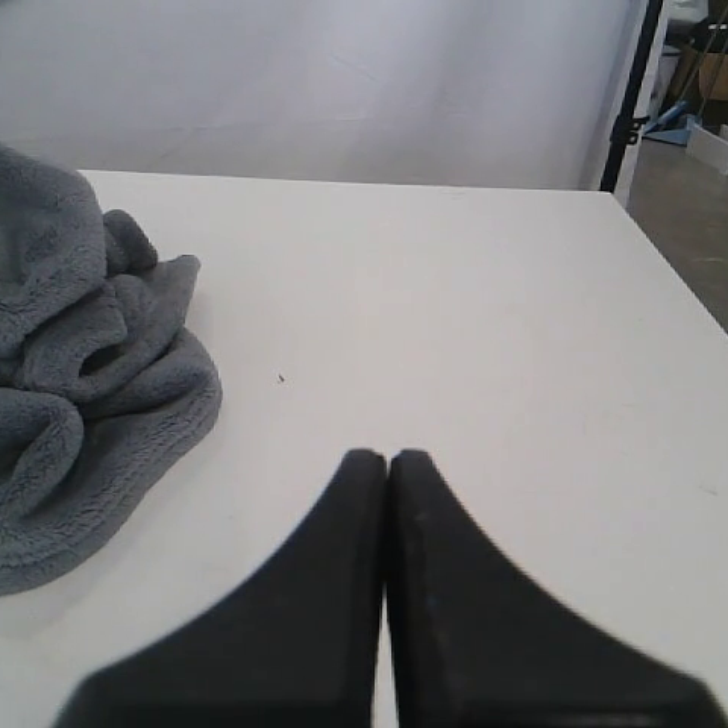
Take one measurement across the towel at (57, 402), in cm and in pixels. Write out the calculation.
Real size ≈ 19.5 cm
Edges: (57, 169), (57, 577)
Size in the image = 577 - 169 = 408 px
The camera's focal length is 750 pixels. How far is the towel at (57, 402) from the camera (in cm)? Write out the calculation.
Depth = focal length · real size / size in the image = 750 · 19.5 / 408 = 35.8 cm
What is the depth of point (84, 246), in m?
0.351
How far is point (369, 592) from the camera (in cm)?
7.7
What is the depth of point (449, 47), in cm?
108.1
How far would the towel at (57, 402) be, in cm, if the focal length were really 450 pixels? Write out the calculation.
Depth = focal length · real size / size in the image = 450 · 19.5 / 408 = 21.5 cm
